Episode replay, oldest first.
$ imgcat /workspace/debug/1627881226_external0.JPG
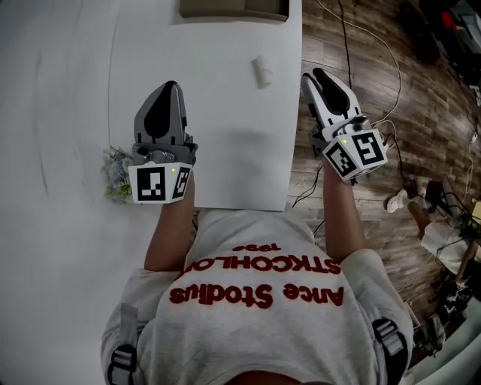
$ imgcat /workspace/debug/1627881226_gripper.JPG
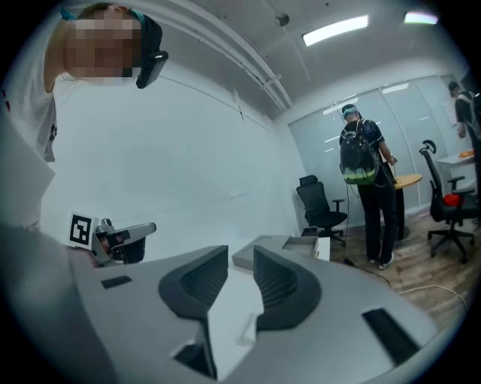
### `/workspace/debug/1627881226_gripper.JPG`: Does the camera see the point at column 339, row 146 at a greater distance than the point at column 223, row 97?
Yes

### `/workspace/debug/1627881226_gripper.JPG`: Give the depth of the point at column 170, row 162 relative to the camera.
569mm

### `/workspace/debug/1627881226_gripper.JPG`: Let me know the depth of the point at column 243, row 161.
1062mm

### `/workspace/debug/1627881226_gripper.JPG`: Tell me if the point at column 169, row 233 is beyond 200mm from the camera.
Yes

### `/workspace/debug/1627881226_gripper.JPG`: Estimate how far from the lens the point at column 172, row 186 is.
554mm

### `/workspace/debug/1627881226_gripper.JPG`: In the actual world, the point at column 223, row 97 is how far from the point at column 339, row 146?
1968mm

